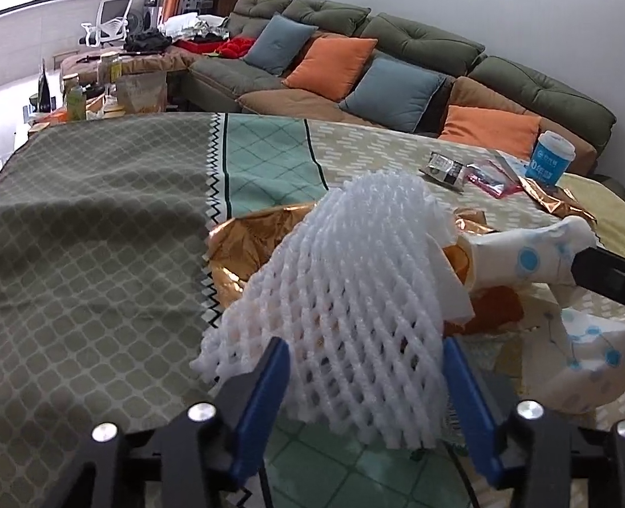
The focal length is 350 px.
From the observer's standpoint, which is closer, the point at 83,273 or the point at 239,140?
the point at 83,273

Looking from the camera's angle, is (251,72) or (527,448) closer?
(527,448)

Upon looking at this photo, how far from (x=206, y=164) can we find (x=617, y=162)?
5.642ft

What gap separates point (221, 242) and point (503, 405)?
0.503 ft

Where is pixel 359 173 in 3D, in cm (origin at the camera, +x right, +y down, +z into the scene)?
(4.2, -7.4, 31.4)

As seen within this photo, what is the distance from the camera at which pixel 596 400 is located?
12.5cm

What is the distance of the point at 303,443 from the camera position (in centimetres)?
12.7

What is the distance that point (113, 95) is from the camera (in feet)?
3.350

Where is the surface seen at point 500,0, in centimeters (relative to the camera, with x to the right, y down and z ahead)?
(88.7, -130.5, 124.1)

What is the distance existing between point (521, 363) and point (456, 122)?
4.565ft

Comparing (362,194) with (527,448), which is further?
(362,194)

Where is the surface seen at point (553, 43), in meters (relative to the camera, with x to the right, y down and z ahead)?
(1.090, -1.016, 1.142)

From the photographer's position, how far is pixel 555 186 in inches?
15.59

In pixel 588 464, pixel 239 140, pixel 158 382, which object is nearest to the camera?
pixel 588 464

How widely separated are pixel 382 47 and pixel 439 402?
1891mm

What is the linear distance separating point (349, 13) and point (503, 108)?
1140 millimetres

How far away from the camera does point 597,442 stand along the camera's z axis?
0.175 feet

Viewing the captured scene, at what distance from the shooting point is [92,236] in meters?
0.183

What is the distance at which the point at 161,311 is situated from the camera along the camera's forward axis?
0.532 feet

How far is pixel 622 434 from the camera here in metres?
0.047

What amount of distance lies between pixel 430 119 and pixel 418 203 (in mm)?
1491

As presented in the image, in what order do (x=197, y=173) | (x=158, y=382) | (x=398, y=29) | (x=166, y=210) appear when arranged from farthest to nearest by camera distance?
(x=398, y=29) → (x=197, y=173) → (x=166, y=210) → (x=158, y=382)

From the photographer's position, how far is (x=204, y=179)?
0.779ft
